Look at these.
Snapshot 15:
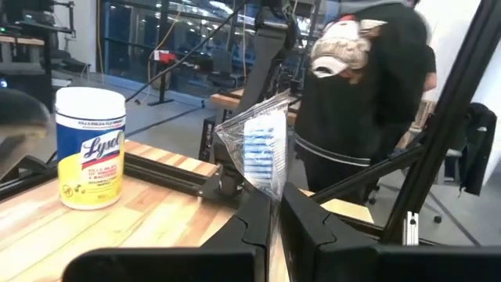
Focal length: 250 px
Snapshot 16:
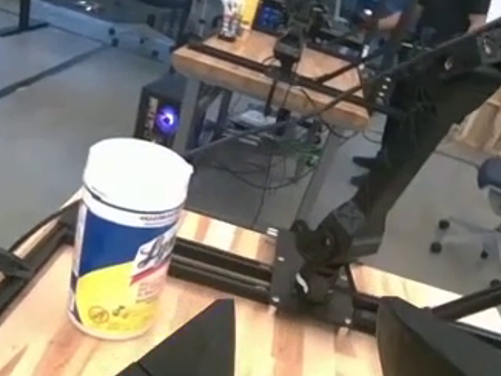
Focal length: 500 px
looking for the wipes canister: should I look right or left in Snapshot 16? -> left
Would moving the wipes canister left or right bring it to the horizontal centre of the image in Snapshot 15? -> right
